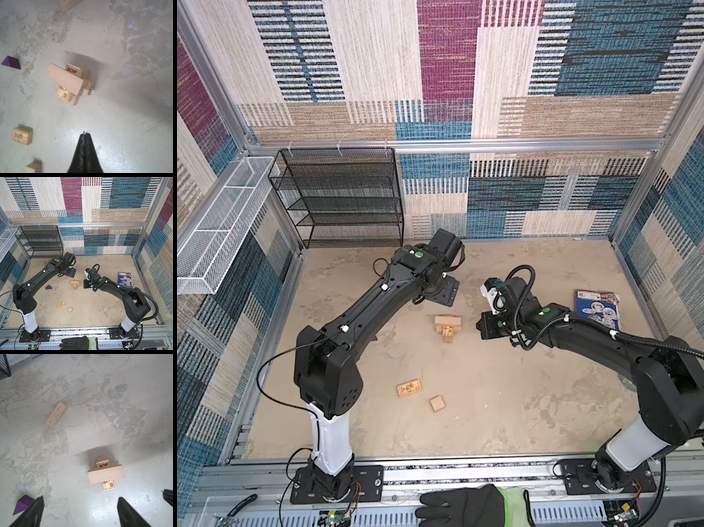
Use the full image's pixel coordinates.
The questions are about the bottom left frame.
How far would my fingertips travel in a straight line to get to the loose brick at <56, 416>?
Answer: 22.5 centimetres
